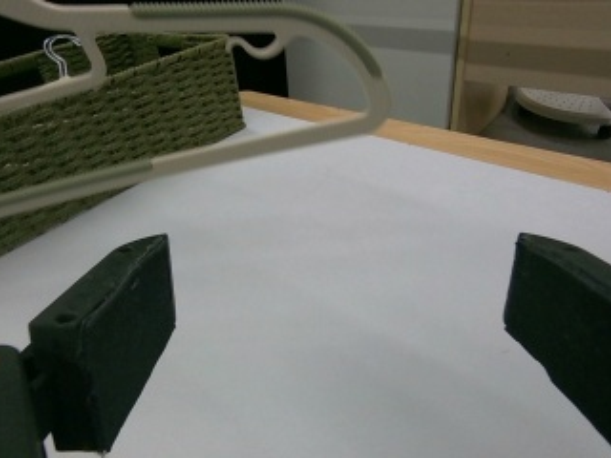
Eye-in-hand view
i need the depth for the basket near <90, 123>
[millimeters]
Roughly 420 mm.
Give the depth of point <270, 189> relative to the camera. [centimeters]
Roughly 44.1 cm from the viewpoint.
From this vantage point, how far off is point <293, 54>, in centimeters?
I'd estimate 166.3 cm.
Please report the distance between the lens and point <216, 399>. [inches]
That's 9.9 in.
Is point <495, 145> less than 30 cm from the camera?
Nope
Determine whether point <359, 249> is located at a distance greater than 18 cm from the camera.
Yep
